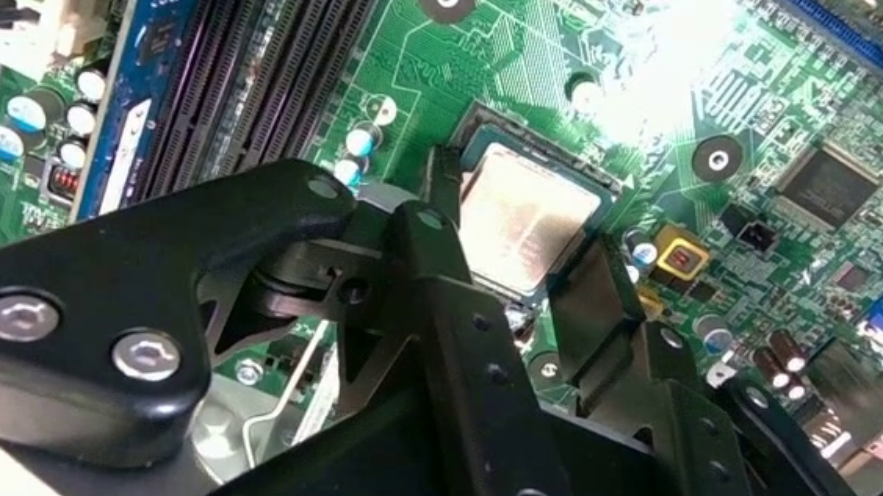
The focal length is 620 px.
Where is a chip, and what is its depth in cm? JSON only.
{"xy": [827, 186], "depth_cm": 15.5}
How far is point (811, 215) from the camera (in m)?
0.159
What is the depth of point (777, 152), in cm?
15.1
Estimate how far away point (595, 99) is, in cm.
14.3
